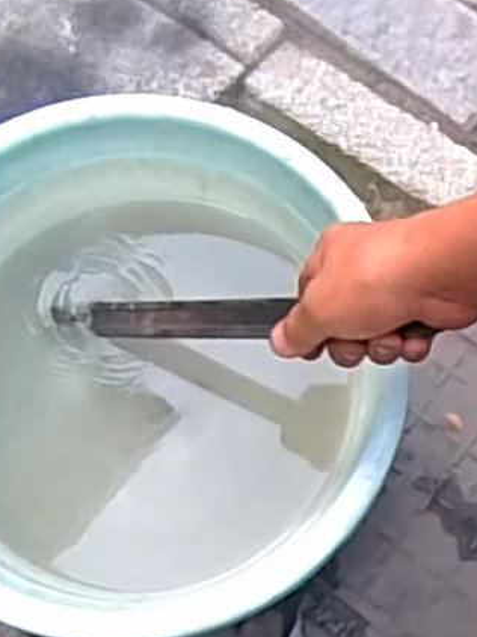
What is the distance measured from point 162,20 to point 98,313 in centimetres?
33.1

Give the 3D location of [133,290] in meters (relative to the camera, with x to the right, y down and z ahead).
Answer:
(-0.084, -0.022, 0.784)

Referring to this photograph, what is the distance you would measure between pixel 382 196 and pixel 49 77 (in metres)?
0.327

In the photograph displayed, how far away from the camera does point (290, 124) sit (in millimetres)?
891

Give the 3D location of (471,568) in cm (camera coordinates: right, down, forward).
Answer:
(18.2, 19.4, 74.7)

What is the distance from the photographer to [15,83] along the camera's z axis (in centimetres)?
90.9

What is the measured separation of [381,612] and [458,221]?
368 millimetres

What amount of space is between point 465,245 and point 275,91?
17.91 inches

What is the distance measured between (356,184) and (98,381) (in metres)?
0.289

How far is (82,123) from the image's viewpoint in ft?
2.341

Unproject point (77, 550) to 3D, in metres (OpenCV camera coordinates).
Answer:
(-0.115, 0.166, 0.698)

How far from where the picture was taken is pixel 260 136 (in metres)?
0.713

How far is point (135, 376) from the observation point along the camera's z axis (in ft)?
2.555

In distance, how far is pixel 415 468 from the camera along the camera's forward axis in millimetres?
777

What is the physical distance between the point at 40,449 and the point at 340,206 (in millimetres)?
309

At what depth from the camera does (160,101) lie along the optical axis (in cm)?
71.5

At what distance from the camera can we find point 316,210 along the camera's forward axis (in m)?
0.713

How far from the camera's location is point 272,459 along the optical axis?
0.787 m
